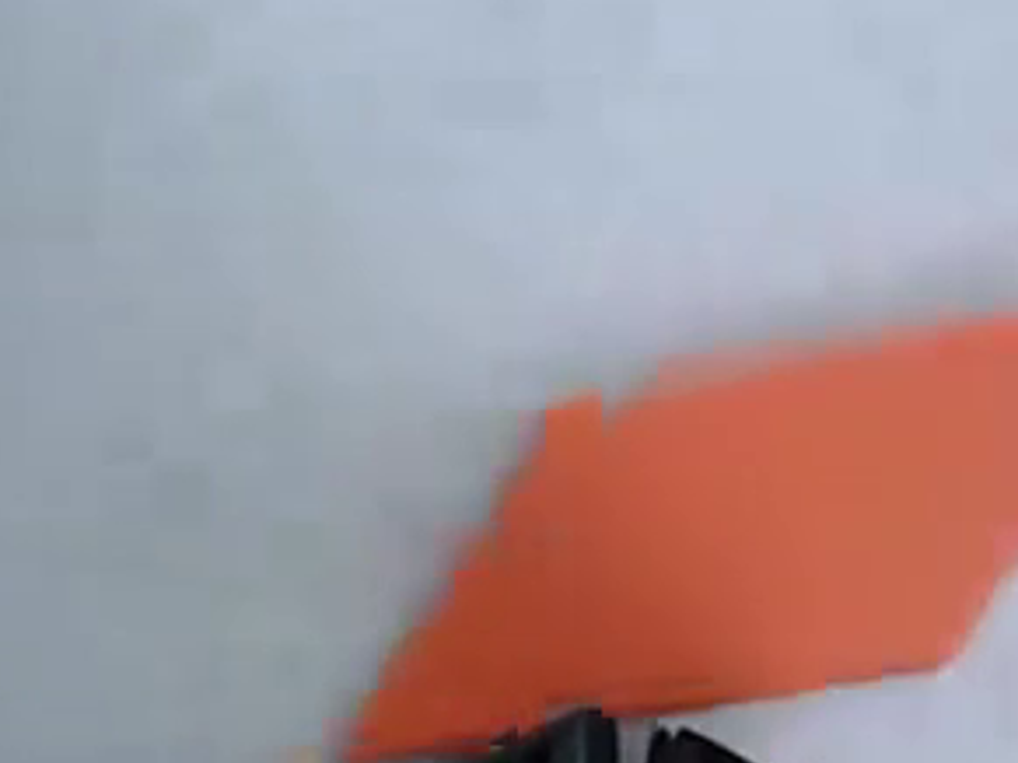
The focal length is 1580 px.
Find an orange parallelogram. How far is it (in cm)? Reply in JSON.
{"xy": [764, 523], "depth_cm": 12.9}
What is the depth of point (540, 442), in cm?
12.9
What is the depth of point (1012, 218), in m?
0.124
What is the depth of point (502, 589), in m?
0.131
